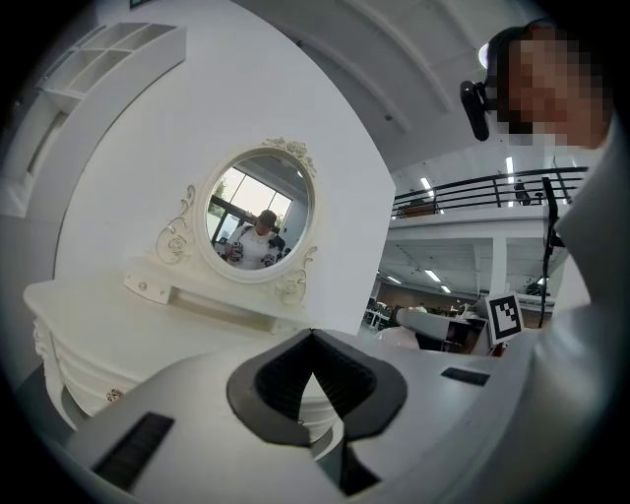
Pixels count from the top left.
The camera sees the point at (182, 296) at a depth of 43.6 centimetres.
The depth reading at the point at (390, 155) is 369.5 centimetres.
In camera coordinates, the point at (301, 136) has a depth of 67.1 centimetres.
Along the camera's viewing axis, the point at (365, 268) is 98.1 centimetres out.
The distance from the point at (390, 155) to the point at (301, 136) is 448.0 centimetres.
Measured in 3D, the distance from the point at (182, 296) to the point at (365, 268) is 100.6 centimetres.
